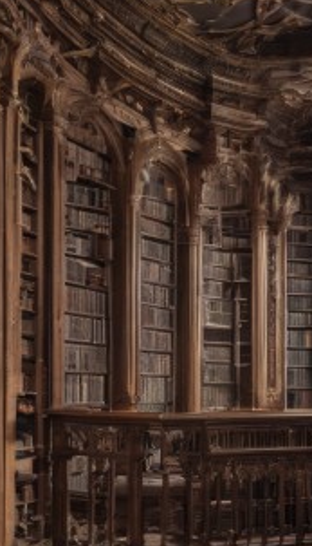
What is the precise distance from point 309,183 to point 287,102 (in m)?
1.49

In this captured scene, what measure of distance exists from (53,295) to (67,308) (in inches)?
23.0

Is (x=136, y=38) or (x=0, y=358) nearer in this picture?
(x=0, y=358)

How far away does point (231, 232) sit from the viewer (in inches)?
363

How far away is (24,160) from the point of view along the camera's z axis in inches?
230

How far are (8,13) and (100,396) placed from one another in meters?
3.31

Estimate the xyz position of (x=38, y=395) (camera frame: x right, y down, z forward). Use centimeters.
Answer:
(-77, 80, 576)

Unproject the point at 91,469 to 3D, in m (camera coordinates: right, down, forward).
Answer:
(-0.38, 1.14, 5.10)

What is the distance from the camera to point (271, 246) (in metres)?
9.57

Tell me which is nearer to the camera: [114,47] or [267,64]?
[114,47]

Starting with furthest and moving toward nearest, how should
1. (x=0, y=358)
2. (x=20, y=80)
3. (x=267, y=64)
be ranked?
(x=267, y=64), (x=20, y=80), (x=0, y=358)

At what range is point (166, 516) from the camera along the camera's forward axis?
502 cm

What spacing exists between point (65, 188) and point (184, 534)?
262cm

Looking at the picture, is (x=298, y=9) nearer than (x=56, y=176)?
No

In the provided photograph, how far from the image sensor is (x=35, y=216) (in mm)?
5923

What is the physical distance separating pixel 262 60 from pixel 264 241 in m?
1.92

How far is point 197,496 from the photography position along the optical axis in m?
6.10

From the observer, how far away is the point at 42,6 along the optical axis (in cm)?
560

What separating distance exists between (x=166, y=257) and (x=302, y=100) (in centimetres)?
233

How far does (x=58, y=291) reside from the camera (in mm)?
6046

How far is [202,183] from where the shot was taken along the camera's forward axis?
841 centimetres

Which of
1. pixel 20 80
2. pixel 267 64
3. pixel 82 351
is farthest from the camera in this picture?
pixel 267 64

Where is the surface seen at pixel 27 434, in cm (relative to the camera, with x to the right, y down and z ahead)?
(-81, 103, 559)
